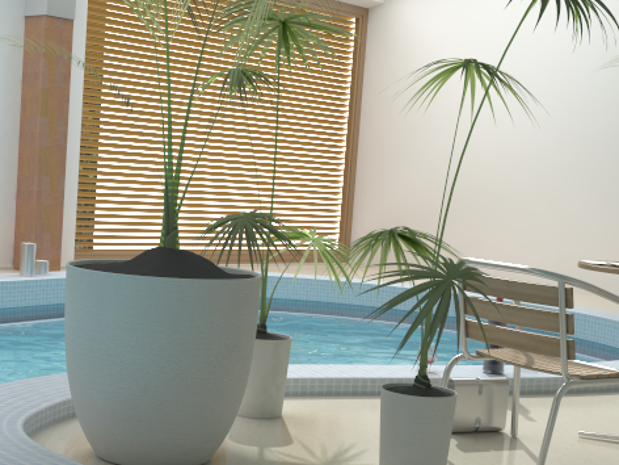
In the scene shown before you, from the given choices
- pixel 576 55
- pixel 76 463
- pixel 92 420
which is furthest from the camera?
pixel 576 55

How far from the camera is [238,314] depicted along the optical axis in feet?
12.2

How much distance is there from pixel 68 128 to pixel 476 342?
410cm

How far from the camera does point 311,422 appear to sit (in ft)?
15.4

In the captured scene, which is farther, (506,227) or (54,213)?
(506,227)

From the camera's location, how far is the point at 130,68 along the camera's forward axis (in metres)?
11.6

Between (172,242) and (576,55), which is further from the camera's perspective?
(576,55)

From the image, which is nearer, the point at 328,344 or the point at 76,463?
the point at 76,463

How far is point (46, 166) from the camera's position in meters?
9.98

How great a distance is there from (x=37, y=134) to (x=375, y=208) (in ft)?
16.4

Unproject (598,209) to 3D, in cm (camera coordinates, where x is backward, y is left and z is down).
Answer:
(-1194, -291, -22)

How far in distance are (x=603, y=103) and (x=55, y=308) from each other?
6.01 metres

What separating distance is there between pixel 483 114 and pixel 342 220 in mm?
2165

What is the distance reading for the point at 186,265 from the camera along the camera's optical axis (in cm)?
377

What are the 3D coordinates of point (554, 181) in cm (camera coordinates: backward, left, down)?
(-1227, -253, -52)

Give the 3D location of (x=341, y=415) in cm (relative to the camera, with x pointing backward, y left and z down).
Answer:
(-488, -13, 77)

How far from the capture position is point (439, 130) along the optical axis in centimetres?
1322

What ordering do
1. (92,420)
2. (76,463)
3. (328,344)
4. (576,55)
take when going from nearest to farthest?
(76,463) < (92,420) < (328,344) < (576,55)

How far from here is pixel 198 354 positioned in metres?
3.64

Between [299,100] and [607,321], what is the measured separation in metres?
5.58

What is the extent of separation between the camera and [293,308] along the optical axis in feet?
35.1

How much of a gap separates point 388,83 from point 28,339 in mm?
6905

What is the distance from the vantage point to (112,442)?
12.2 feet
